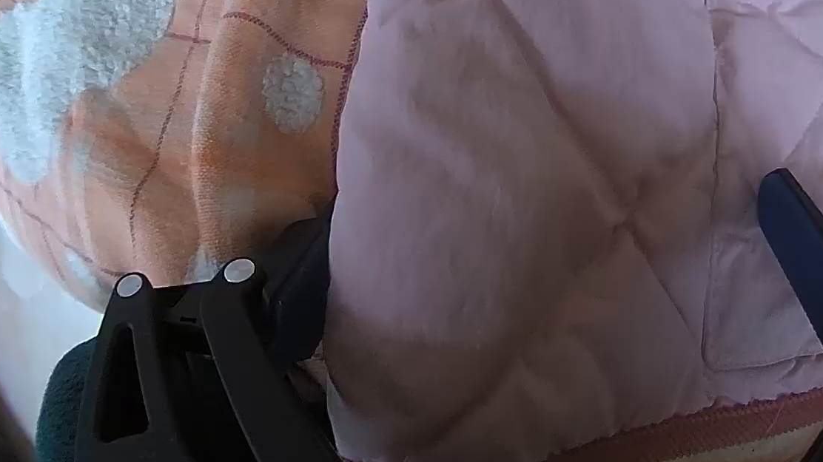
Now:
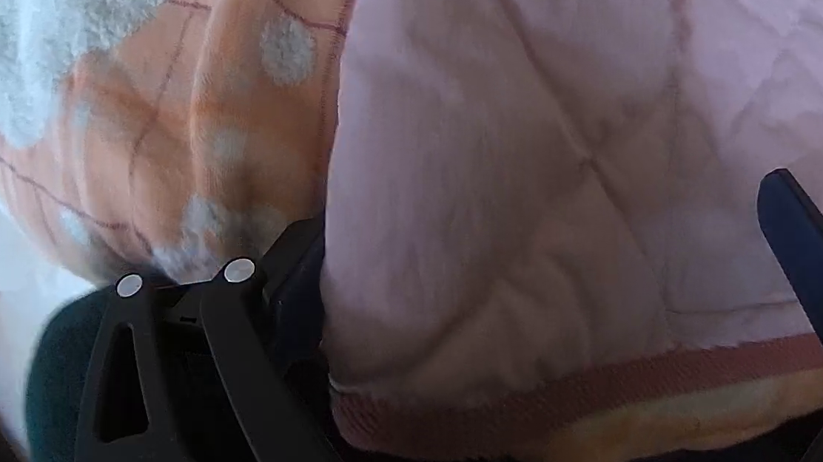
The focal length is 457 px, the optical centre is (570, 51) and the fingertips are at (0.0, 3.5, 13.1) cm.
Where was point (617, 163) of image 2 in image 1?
[653, 222]
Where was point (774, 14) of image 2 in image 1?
out of view
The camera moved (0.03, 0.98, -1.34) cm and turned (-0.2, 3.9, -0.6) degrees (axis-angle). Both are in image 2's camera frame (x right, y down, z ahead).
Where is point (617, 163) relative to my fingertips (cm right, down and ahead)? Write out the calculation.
In image 1: (653, 222)
Lens distortion: too large to triangulate
Depth by eye ≈ 11.1 cm
Right of the camera = (x − centre x) × depth ÷ focal length = (617 − 570) × 11.1 ÷ 457 = 1.1 cm
Down from the camera = (y − centre y) × depth ÷ focal length = (163 − 51) × 11.1 ÷ 457 = 2.7 cm
Offset = (right, down, depth) − fingertips = (1.1, 2.7, 11.1) − (0.0, 3.5, 13.1) = (1.1, -0.8, -2.0) cm
Between the fingers? maybe
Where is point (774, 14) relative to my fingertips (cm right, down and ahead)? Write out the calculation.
In image 1: out of view, so can't triangulate
Depth by eye ≈ 14.1 cm
Right of the camera ≈ 6.8 cm
Down from the camera ≈ -1.2 cm
Offset = (right, down, depth) − fingertips = (6.8, -1.2, 14.1) − (0.0, 3.5, 13.1) = (6.8, -4.7, 1.0) cm
Between the fingers? no
